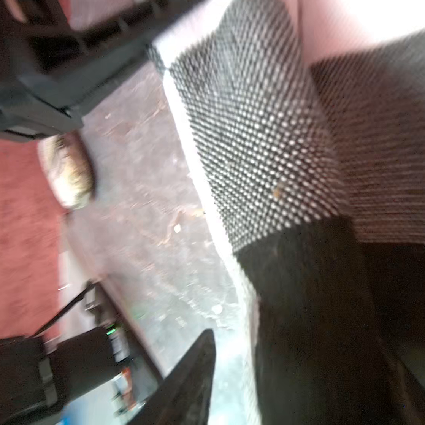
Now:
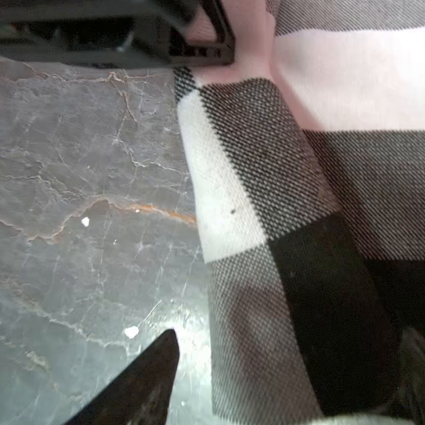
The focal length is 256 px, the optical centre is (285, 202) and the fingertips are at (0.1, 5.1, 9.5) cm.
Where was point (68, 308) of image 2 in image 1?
[184, 290]
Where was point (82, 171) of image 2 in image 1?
[166, 191]
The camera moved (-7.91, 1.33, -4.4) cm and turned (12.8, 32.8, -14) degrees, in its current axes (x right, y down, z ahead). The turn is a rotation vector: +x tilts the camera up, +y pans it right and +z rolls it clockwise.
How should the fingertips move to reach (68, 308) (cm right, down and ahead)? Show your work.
In image 1: (184, 290)
Lens distortion: small
Corrected for the turn = (184, 290) rotated by (-12.8, -32.8, 14) degrees = (-172, 374)
Disparity in x = -172 - 68 = -240 px
Pixels from centre = -172 - 285 = -457 px
Depth = (focal length · move right - pixels from centre · move ahead) / disparity = (256 · (-7.91) - (-457) · (-4.4)) / (-240) = (-2024.96 - 2010.8) / (-240) = -4035.76 / (-240) = 16.8 cm
Right of the camera ≈ -14.3 cm
Down from the camera ≈ 6.5 cm
From the fingertips = (right, down, depth) - fingertips = (-14.3, 6.5, 16.8) - (0.1, 5.1, 9.5) = (-14.4, 1.4, 7.3) cm
Between the fingers? no
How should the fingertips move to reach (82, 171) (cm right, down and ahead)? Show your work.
In image 1: (166, 191)
Lens distortion: small
Corrected for the turn = (166, 191) rotated by (-12.8, -32.8, 14) degrees = (-115, 187)
Disparity in x = -115 - 82 = -197 px
Pixels from centre = -115 - 285 = -400 px
Depth = (focal length · move right - pixels from centre · move ahead) / disparity = (256 · (-7.91) - (-400) · (-4.4)) / (-197) = (-2024.96 - 1760) / (-197) = -3784.96 / (-197) = 19.2 cm
Right of the camera = (x - centre x) · depth / focal length = (82 - 285) · 19.2 / 256 = -15.2 cm
Down from the camera = (y - centre y) · depth / focal length = (171 - 202) · 19.2 / 256 = -2.3 cm
From the fingertips = (right, down, depth) - fingertips = (-15.2, -2.3, 19.2) - (0.1, 5.1, 9.5) = (-15.3, -7.4, 9.7) cm
Between the fingers? no
